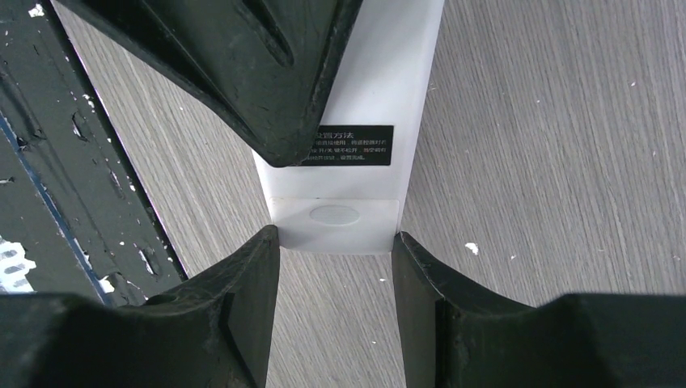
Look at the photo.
The point at (670,211) sits 0.216 metres from the camera.
The point at (323,297) and the point at (525,221) are 0.143 metres apart.
From the point at (290,65) to the point at (192,18) it is 0.022 metres.
In this image, the point at (446,80) is behind the point at (290,65) by roughly 0.124 metres.
Of the point at (192,18) and the point at (49,31), the one with the larger depth is the point at (49,31).
Looking through the camera, the point at (525,221) is about 0.222 metres away.
Straight-line distance, the point at (49,31) to the point at (446,80): 0.237 metres.
In camera coordinates, the point at (323,297) has a depth of 0.242 metres.
